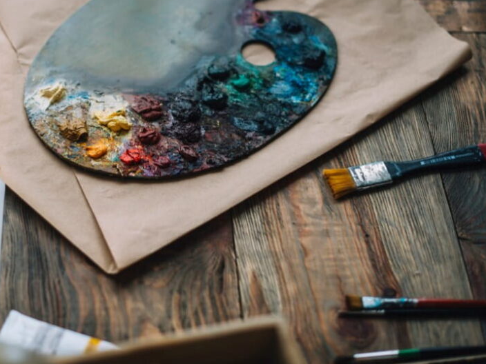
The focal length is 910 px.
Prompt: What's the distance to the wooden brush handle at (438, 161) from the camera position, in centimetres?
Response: About 99.5 cm.

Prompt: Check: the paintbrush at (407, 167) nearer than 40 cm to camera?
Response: No

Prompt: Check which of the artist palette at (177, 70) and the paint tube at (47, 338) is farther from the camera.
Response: The artist palette is more distant.

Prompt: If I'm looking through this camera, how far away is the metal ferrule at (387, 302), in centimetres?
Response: Roughly 89.5 cm from the viewpoint.

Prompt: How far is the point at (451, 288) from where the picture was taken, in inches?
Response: Somewhere near 36.0 in.

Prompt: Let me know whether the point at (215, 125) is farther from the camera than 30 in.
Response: Yes

